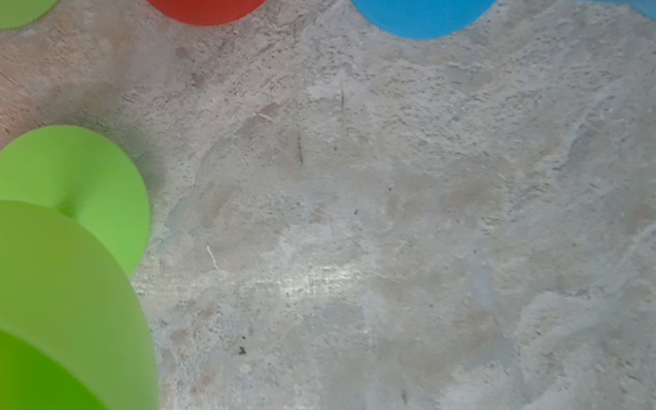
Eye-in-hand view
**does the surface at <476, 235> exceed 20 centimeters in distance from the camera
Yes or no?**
Yes.

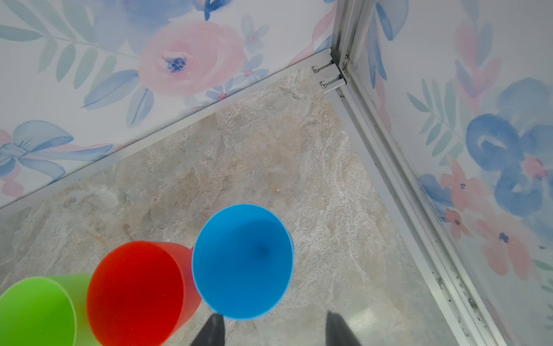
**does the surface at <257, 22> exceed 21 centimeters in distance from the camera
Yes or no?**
Yes.

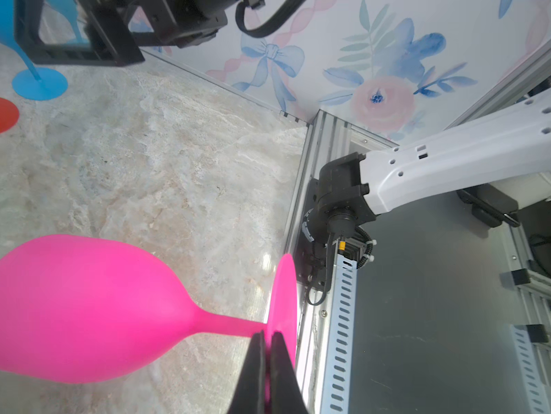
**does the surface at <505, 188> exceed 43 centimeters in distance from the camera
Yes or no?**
Yes.

